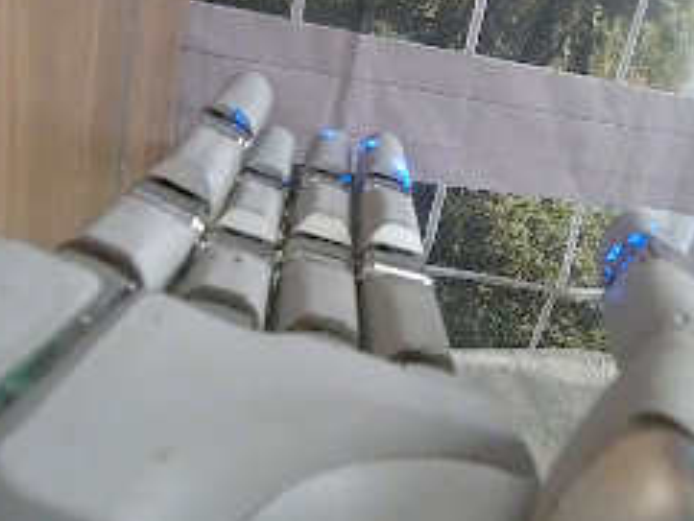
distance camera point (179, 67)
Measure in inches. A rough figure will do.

The camera is 27 in from point (179, 67).

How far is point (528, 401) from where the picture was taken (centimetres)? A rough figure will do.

That's 86 cm.

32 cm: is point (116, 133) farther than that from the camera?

Yes.

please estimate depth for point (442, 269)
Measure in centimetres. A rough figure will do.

Roughly 84 cm from the viewpoint.

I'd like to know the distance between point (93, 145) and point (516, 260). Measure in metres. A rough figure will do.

Just about 0.59 m.

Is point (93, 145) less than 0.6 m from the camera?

Yes.

